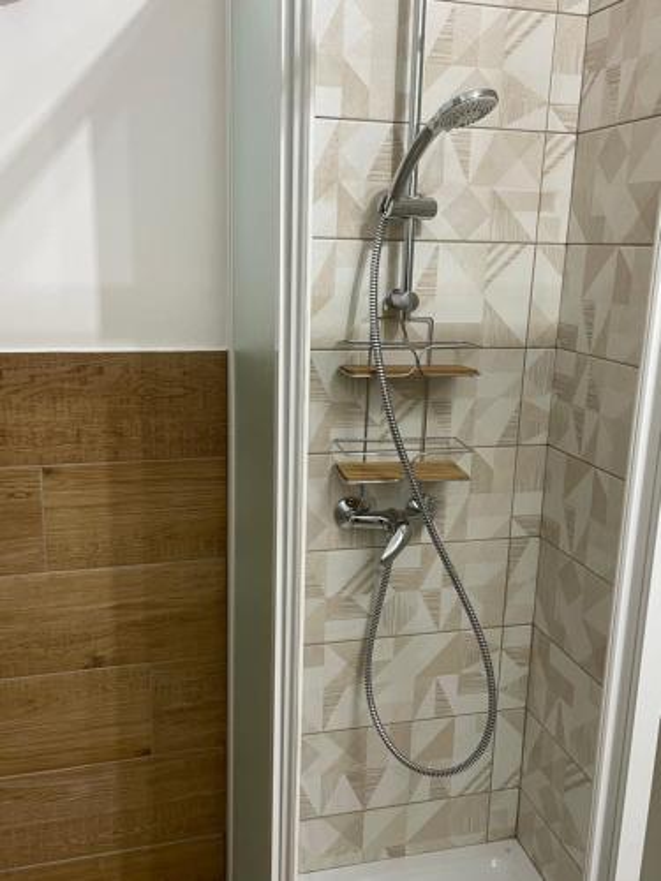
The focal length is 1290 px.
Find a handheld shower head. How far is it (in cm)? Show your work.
Location: (434, 127)
Opposite edges: (381, 208), (483, 88)
Apparent size = √((483 - 381)² + (208 - 88)²) = 157 px
Actual size ≈ 23.6 cm
Distance from the camera = focal length × actual size / apparent size = 1290 × 23.6 / 157 = 193.9 cm
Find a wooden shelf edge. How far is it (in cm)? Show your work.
Location: (397, 471)
Opposite edges: (337, 469), (467, 474)
Apparent size = √((467 - 337)² + (474 - 469)²) = 130 px
Actual size ≈ 23.3 cm
Distance from the camera = focal length × actual size / apparent size = 1290 × 23.3 / 130 = 231.2 cm
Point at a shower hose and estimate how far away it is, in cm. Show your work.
Location: (434, 540)
Opposite edges: (381, 217), (445, 772)
Apparent size = √((445 - 381)² + (772 - 217)²) = 559 px
Actual size ≈ 97.3 cm
Distance from the camera = focal length × actual size / apparent size = 1290 × 97.3 / 559 = 224.5 cm
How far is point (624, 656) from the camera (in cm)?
185.2
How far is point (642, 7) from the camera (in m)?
2.103
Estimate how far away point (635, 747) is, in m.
1.859
